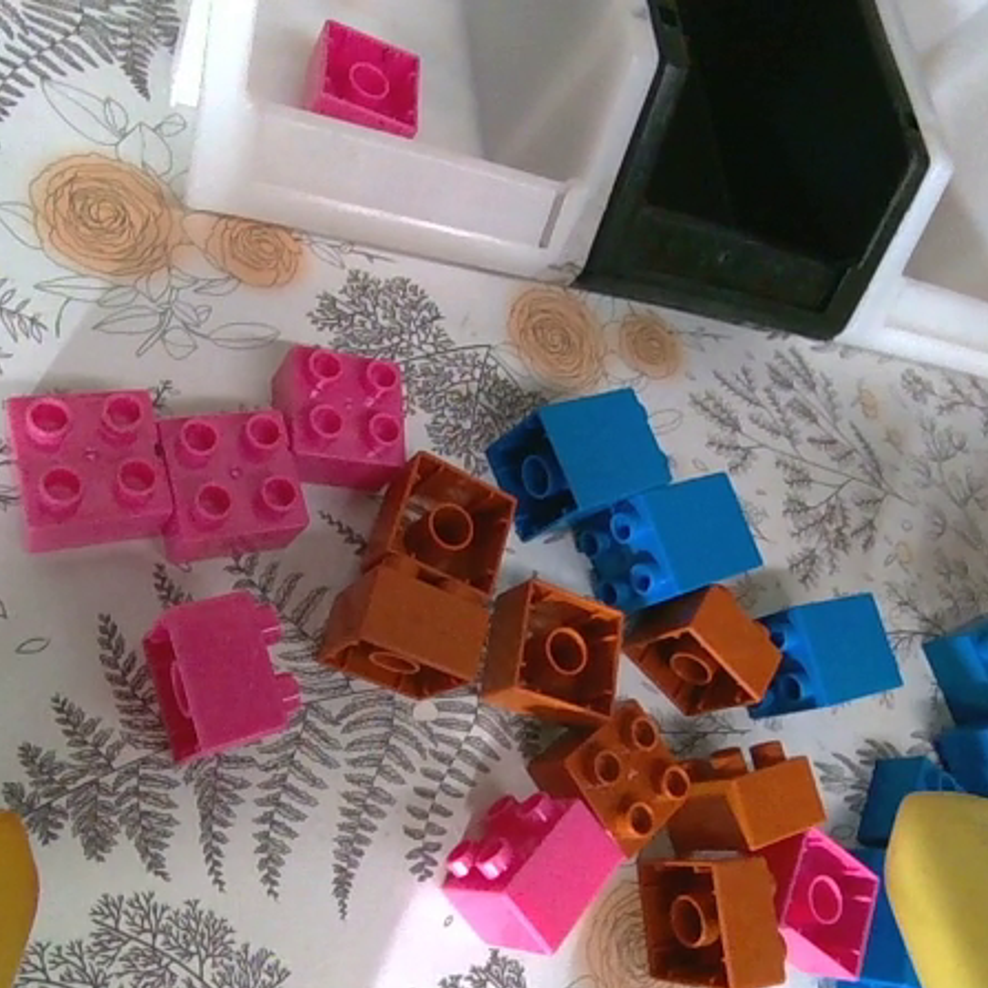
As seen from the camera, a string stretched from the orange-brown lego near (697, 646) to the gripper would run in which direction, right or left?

left

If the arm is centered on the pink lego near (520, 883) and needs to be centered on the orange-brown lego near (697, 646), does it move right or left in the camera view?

right

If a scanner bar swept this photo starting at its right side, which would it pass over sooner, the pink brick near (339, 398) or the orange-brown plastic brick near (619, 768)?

the orange-brown plastic brick

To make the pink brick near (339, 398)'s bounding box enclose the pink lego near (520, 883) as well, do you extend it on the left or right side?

right

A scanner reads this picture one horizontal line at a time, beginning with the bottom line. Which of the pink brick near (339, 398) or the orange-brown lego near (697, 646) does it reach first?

the orange-brown lego

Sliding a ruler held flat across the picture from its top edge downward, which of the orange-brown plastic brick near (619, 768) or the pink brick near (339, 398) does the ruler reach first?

the pink brick

